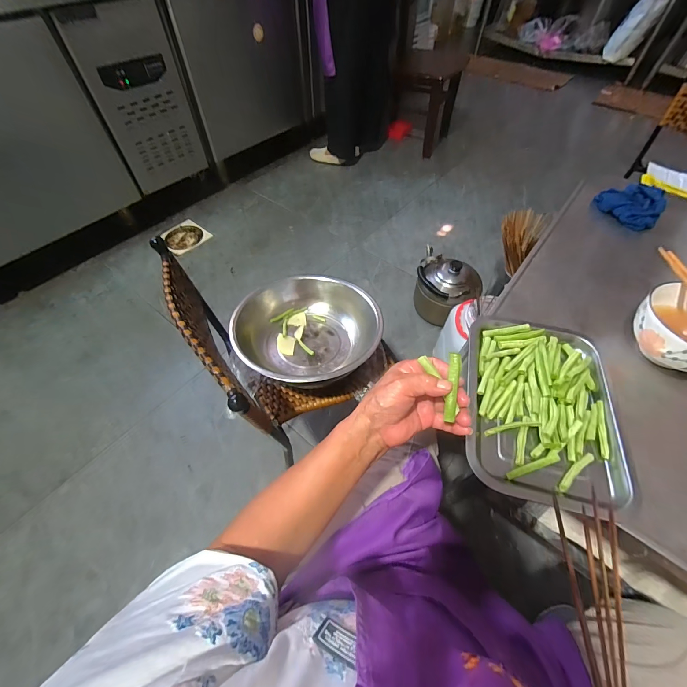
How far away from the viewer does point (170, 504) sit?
2.774ft

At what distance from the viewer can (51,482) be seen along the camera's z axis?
843 mm

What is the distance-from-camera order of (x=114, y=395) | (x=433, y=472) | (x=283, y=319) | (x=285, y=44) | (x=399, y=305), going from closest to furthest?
(x=433, y=472)
(x=283, y=319)
(x=114, y=395)
(x=399, y=305)
(x=285, y=44)

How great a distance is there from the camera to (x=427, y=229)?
1.509m

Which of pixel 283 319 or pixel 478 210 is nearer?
pixel 283 319

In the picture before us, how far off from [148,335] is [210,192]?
3.012 feet

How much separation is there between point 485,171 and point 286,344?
5.729 ft

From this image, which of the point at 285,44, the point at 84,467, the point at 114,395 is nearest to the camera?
the point at 84,467

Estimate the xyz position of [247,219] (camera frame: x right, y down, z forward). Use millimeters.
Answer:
(-462, -596, 1535)

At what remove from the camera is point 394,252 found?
143.7cm

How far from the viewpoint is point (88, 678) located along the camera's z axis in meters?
0.154

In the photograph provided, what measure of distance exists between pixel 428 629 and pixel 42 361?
1282mm

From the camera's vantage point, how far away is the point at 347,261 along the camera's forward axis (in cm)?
139.4

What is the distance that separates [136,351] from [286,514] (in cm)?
103.7

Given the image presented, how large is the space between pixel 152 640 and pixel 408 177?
6.333 ft

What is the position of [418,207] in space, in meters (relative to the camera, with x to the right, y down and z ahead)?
(0.384, -0.697, 1.625)

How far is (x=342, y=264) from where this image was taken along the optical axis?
4.502 feet

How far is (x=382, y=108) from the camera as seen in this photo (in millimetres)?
1747

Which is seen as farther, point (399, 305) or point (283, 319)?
point (399, 305)

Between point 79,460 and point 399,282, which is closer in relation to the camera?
point 79,460

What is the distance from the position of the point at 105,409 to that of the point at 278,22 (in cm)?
171.6

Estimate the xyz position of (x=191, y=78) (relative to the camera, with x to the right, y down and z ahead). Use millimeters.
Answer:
(-599, -1043, 1252)

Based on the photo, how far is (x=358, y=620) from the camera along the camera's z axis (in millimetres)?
237
